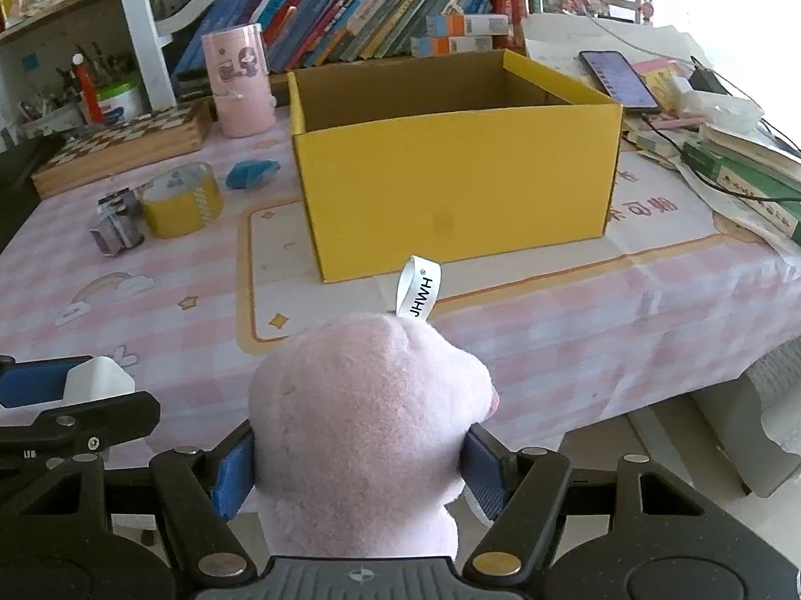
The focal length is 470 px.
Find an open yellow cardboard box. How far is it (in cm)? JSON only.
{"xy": [457, 178], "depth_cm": 30.1}
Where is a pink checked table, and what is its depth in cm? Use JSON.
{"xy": [176, 303], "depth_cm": 35.4}
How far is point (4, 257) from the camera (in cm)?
48.5
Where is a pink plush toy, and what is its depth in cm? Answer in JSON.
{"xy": [370, 428], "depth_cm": 11.1}
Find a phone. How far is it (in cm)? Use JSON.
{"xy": [620, 78], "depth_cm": 54.0}
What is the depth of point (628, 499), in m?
0.07
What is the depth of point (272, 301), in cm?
34.1
